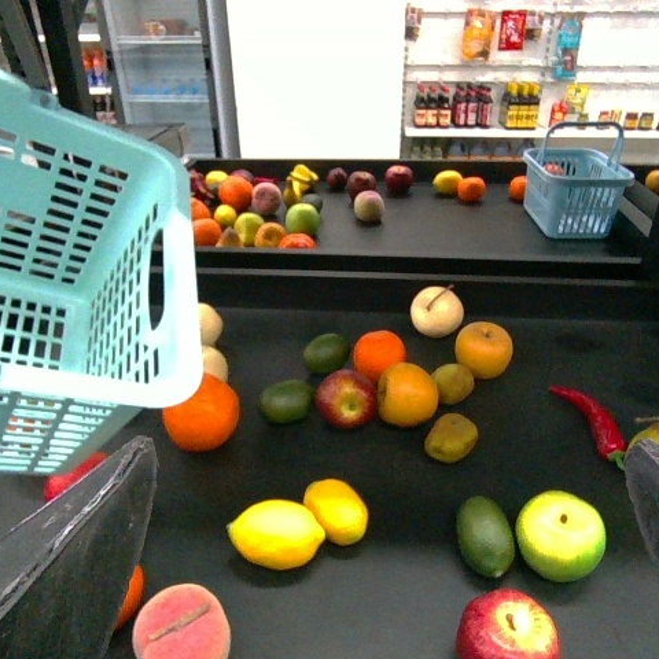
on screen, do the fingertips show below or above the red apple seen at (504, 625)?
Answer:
above
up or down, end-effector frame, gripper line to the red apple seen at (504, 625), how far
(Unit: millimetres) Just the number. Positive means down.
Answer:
353
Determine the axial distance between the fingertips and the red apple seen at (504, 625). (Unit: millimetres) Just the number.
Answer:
188
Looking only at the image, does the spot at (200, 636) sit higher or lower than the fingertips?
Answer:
lower
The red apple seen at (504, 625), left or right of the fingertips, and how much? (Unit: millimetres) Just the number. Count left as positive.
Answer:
-123
